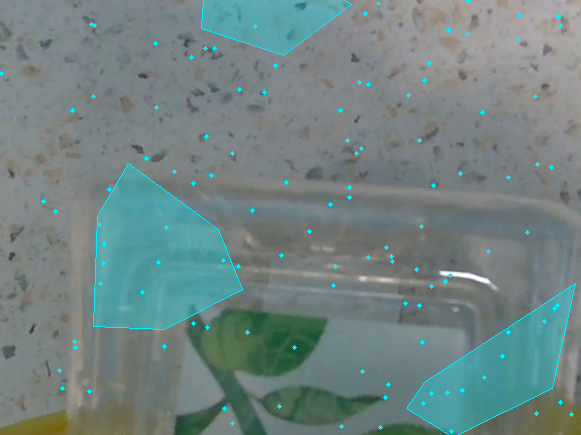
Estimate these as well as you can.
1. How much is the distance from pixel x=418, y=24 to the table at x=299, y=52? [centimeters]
Approx. 2.4 centimetres.
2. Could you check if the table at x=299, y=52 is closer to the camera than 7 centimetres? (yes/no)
No.
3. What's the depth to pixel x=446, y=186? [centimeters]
Approx. 10.1 centimetres.
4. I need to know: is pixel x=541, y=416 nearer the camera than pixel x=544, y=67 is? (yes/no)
Yes.
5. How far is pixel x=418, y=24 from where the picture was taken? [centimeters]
Approx. 10.1 centimetres.
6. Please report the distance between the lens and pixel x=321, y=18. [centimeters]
Approx. 10.4 centimetres.
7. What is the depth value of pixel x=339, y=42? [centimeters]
Approx. 10.3 centimetres.
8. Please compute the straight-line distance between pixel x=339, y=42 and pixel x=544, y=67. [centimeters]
Approx. 4.0 centimetres.
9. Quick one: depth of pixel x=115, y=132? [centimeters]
Approx. 10.9 centimetres.
